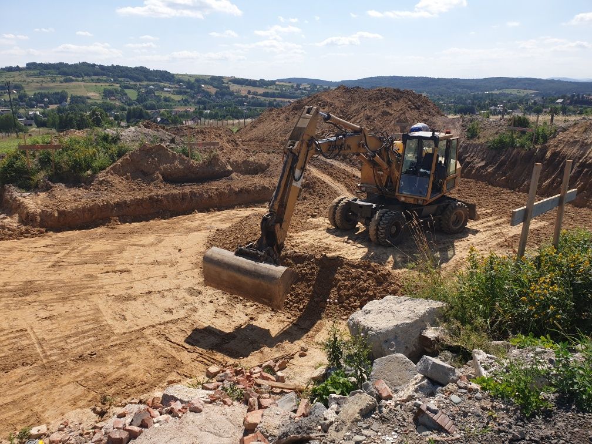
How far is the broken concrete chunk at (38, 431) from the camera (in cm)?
564.5
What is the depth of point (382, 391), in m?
4.664
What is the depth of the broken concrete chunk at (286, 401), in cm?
515.6
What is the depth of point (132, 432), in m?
5.141
